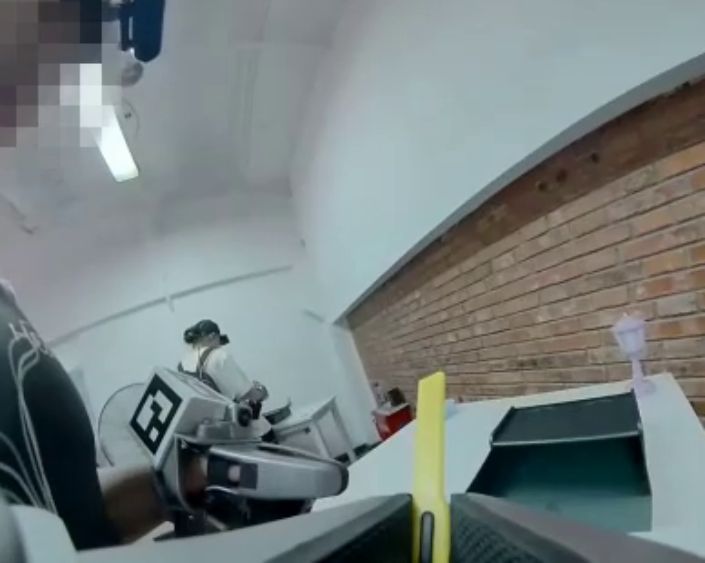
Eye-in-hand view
(1) Which of these two is further from the camera: the point at (506,220), the slim yellow utility knife at (429,464)?
Solution: the point at (506,220)
(2) Which of these two is further from the camera: the point at (576,226), the point at (684,371)?
Solution: the point at (576,226)
(3) Which of these two is further from the camera: the point at (484,404), the point at (315,296)?
Solution: the point at (315,296)
(4) How far from the camera would you say the point at (277,333) is? In cm, please.
Solution: around 252.4 cm
(5) Depth reading at the point at (204,233)? In cm, please.
Solution: around 261.3 cm
(6) Between the point at (277,333) and the slim yellow utility knife at (429,464), what's the distance? In cm, please.
Solution: around 256.2 cm
